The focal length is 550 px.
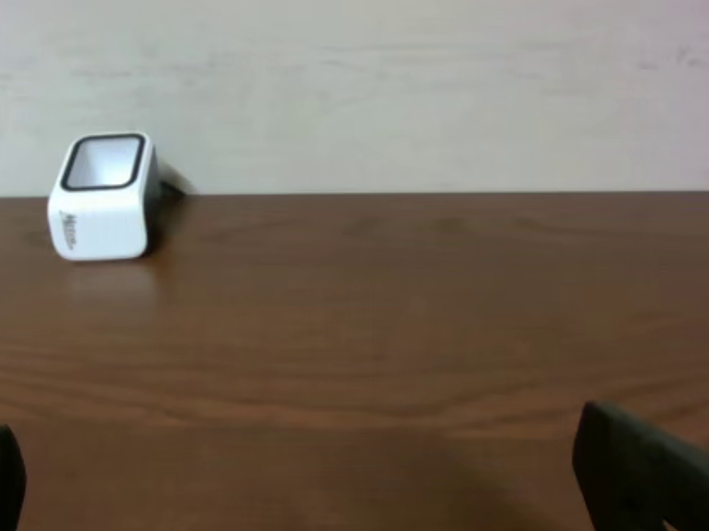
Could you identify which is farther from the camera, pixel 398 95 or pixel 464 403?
pixel 398 95

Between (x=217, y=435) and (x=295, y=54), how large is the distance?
37.8 cm

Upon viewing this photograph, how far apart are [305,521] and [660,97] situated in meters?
0.507

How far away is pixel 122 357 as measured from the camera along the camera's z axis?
0.365m

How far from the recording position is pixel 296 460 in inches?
11.73

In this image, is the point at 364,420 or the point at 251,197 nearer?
the point at 364,420

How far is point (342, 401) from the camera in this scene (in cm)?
33.7

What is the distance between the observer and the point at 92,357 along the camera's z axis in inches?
14.32

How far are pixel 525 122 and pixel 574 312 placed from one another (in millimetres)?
228

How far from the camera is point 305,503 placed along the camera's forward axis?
276mm

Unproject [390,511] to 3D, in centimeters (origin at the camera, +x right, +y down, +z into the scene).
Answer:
(1.6, 12.1, 27.4)

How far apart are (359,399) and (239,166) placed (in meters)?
0.342

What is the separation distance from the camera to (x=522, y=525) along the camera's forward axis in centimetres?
27.2

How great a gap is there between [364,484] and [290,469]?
4.0cm

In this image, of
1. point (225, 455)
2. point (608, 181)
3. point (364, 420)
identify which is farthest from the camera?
point (608, 181)

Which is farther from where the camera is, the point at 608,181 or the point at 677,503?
the point at 608,181

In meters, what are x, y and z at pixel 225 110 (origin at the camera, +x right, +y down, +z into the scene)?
(-0.135, -0.162, 0.561)

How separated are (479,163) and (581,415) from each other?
0.317 m

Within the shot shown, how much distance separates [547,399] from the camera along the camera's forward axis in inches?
13.47

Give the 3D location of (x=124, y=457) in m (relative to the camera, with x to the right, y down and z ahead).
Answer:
(-0.129, 0.108, 0.293)

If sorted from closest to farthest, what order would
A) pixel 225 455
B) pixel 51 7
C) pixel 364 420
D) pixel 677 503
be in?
pixel 677 503 → pixel 225 455 → pixel 364 420 → pixel 51 7

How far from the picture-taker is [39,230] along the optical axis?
0.527 meters

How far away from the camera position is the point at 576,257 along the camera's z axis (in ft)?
1.590
